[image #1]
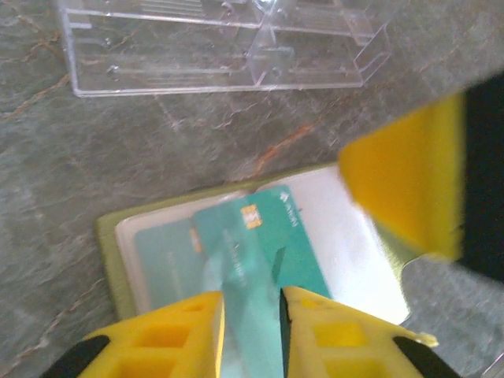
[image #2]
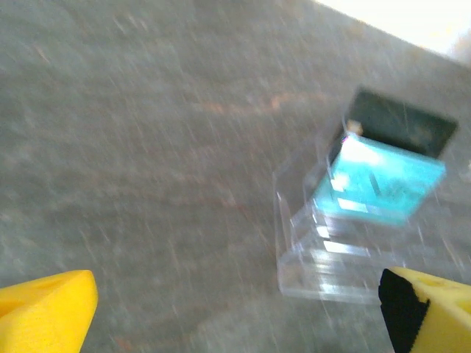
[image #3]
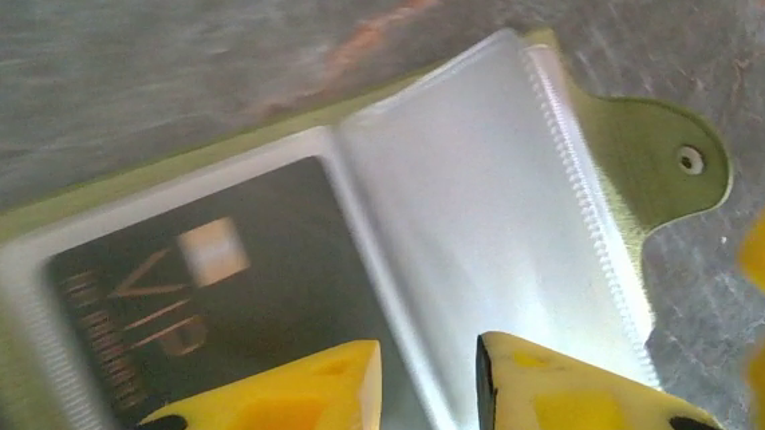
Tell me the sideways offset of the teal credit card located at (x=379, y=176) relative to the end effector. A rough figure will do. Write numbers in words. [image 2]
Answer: ten centimetres right
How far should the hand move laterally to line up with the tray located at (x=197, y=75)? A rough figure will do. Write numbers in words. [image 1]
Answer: three centimetres left
